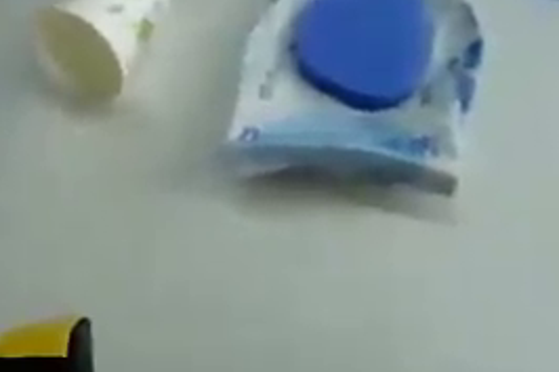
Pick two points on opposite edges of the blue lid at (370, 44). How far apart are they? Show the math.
True size ~ 8.0 cm
Edge pixels: (297, 63), (434, 29)
Size in the image = sqrt((434 - 297)**2 + (63 - 29)**2) = 141 px
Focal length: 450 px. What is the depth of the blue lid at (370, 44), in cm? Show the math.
Distance = focal length * true size / size in the image = 450 * 8.0 / 141 = 25.5 cm
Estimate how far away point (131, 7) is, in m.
0.240
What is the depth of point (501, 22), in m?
0.258
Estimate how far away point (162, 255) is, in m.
0.184
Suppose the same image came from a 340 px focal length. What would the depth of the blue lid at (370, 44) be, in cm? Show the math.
Distance = focal length * true size / size in the image = 340 * 8.0 / 141 = 19.3 cm
